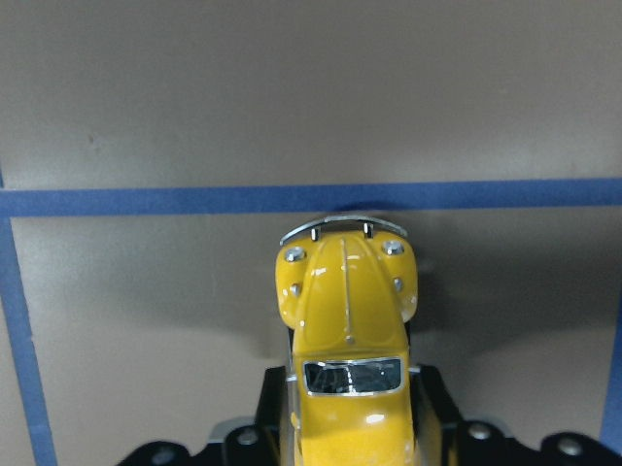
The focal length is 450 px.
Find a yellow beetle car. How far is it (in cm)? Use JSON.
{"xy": [346, 269], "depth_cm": 14.1}
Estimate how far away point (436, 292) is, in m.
0.173
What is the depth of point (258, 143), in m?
0.162
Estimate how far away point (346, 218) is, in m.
0.164
